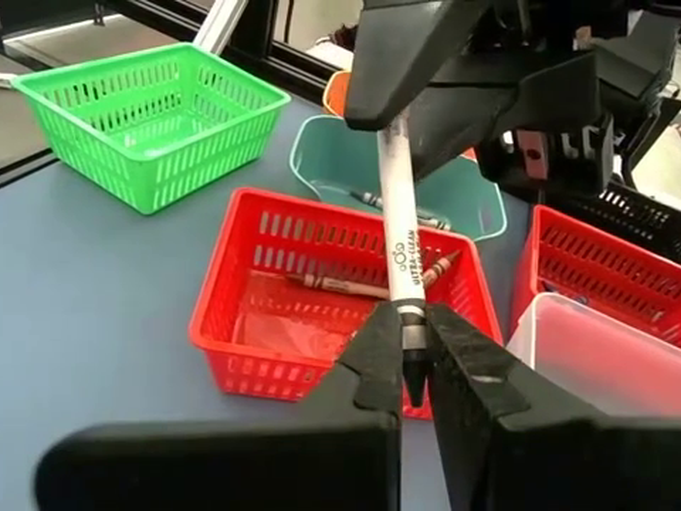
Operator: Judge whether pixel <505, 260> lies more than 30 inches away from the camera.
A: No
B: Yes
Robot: A
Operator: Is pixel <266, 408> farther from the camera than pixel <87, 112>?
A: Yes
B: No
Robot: B
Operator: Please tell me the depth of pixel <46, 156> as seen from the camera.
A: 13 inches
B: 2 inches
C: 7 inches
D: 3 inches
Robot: A
